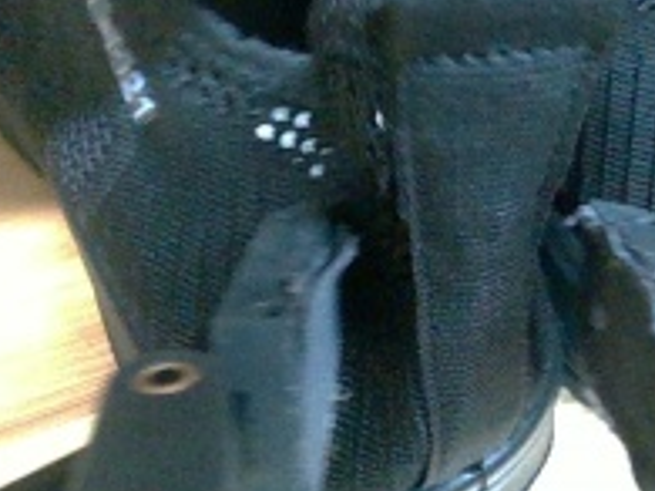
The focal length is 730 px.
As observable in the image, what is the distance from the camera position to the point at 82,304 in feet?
0.620

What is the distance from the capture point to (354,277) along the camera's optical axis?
0.318 ft

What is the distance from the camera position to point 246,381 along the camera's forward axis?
72mm

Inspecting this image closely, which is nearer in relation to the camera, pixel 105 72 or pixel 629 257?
pixel 629 257

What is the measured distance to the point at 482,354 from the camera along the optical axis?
4.44 inches

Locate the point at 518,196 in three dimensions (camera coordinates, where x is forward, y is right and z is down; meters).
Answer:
(0.100, 0.027, -0.007)

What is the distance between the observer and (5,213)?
0.657ft

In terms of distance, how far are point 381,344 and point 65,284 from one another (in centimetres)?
10.9

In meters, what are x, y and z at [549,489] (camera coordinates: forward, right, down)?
(0.176, 0.054, 0.060)

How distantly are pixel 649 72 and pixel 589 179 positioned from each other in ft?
0.074

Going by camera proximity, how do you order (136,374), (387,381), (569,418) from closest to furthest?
(136,374) → (387,381) → (569,418)

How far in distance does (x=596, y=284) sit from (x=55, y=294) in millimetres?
141

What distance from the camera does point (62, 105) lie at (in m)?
0.148

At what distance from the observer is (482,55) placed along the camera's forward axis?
0.284 ft

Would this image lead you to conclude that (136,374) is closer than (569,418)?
Yes

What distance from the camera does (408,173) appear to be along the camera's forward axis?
95 mm

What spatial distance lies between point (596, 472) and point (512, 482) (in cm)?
5.7

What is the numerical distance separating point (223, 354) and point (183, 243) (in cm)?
5.9

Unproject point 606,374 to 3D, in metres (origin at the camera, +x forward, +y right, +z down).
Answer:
(0.090, 0.035, 0.016)

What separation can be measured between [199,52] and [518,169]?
0.193 feet

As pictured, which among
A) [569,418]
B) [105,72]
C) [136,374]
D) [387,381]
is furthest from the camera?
[569,418]

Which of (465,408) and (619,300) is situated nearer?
(619,300)

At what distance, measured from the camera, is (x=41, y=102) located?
0.154 m
